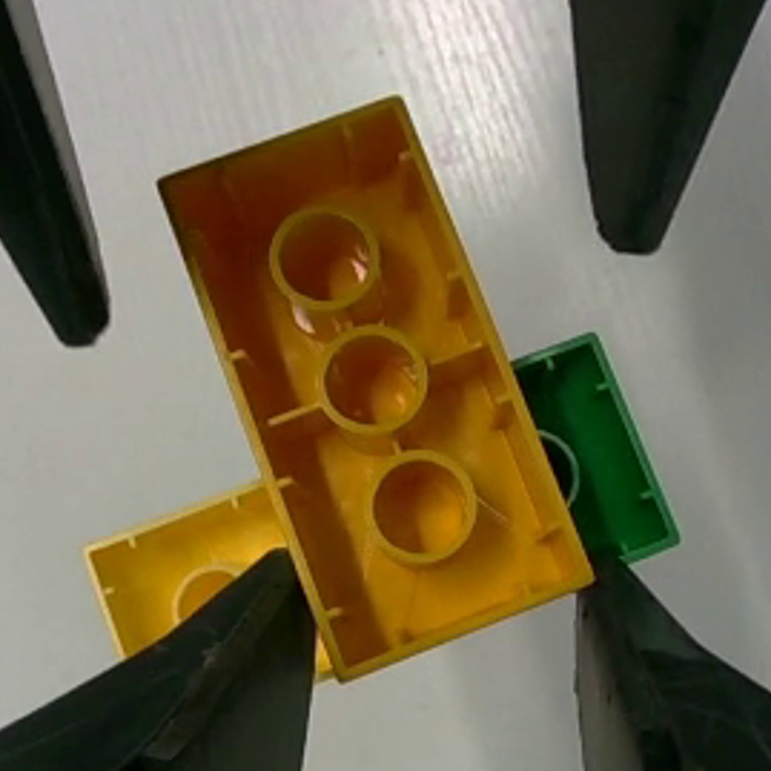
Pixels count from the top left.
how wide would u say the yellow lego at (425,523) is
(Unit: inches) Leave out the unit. 1.3
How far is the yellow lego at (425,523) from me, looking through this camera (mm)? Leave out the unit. 141
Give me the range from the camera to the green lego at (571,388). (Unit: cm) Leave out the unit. 16.3
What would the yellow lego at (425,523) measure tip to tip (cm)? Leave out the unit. 6.6
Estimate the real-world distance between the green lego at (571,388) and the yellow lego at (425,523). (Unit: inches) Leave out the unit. 1.4
